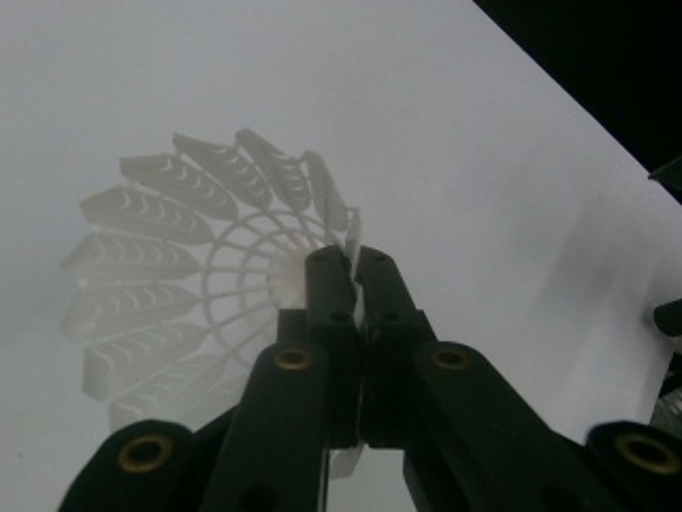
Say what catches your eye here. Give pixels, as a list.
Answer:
- shuttlecock [201, 278]

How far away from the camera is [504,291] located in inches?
12.60

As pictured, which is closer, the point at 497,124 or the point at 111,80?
the point at 111,80

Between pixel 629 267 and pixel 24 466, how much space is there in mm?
423

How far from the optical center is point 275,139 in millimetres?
285

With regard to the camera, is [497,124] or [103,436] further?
[497,124]

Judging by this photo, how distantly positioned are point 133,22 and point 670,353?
0.444 meters

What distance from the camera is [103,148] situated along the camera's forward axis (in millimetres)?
233

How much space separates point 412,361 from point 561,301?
0.304m

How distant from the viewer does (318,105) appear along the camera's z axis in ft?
1.023

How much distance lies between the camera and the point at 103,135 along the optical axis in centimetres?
23.6

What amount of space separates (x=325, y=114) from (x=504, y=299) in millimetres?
172

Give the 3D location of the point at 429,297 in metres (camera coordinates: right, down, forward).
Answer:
(0.053, 0.026, 0.290)

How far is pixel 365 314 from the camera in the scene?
0.289 feet

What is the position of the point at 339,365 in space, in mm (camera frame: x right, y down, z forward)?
(0, 19, 82)

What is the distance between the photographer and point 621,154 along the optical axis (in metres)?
0.448

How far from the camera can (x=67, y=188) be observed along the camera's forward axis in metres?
0.217

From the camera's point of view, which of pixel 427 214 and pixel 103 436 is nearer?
pixel 103 436
